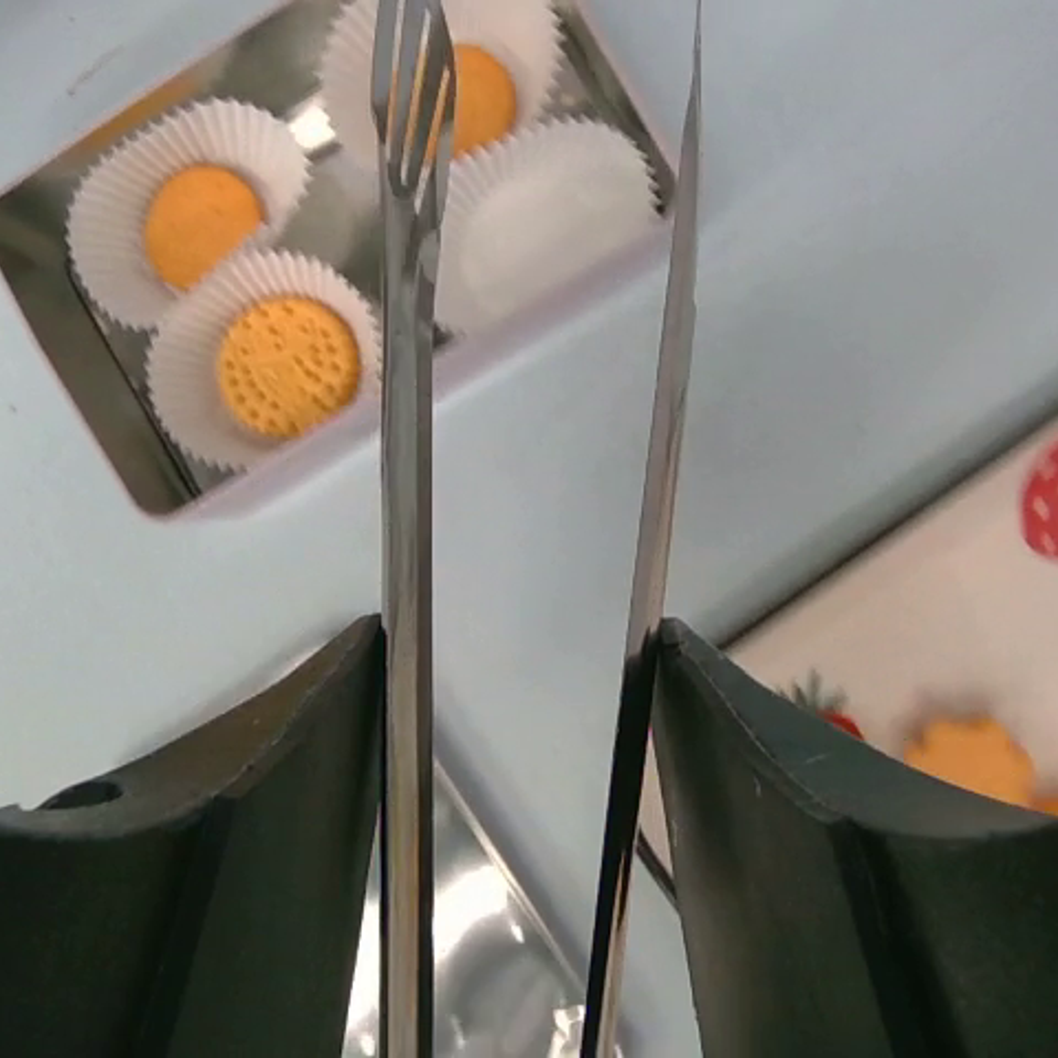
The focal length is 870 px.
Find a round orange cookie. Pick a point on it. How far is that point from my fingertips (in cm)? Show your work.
Where the fingertips would meet: at (518, 632), depth ≈ 14.9 cm
Round orange cookie: at (287, 362), depth ≈ 28.7 cm
Forward = object depth − fingertip depth = 28.7 − 14.9 = 13.8 cm
Right of the fingertips ≈ -7.8 cm
Down from the fingertips ≈ -7.4 cm
Total distance = √(forward² + right² + down²) = √(13.8² + (-7.8)² + (-7.4)²) = 17.5 cm
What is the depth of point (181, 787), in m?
0.076
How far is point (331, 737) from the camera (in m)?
0.100
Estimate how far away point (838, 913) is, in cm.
5.9
